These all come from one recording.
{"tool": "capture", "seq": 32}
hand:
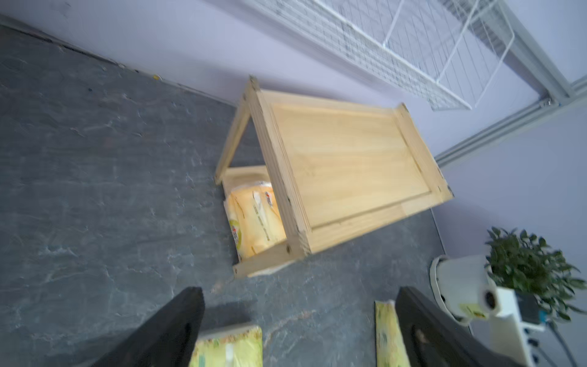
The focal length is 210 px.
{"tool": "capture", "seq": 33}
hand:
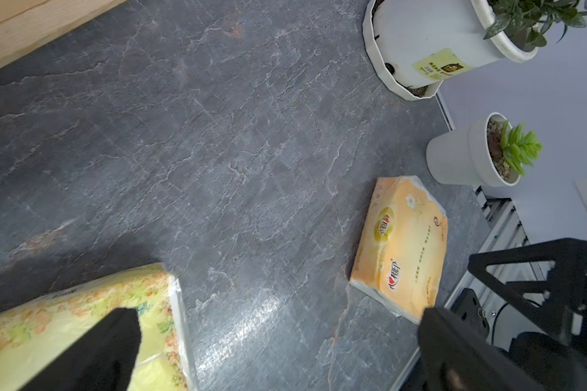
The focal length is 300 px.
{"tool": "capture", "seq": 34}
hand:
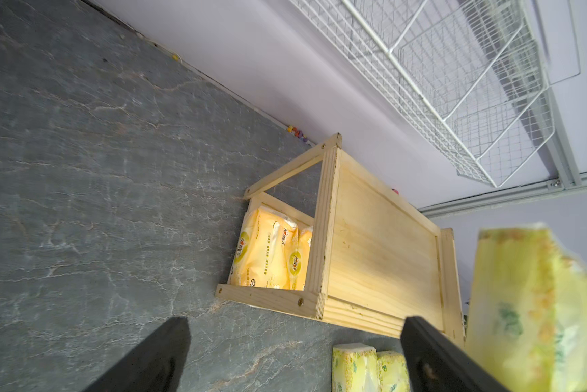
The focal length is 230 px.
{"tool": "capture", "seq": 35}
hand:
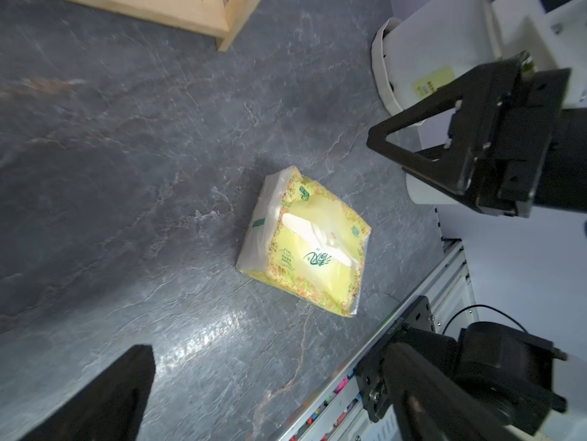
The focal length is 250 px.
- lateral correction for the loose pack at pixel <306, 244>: Right.
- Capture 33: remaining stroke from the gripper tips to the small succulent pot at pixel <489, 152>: 27 centimetres.
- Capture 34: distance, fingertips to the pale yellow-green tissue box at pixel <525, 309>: 15 centimetres.
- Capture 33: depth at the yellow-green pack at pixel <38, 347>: 16 centimetres.
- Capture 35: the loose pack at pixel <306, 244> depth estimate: 21 centimetres.
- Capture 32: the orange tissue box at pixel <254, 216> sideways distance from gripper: 7 centimetres to the left.
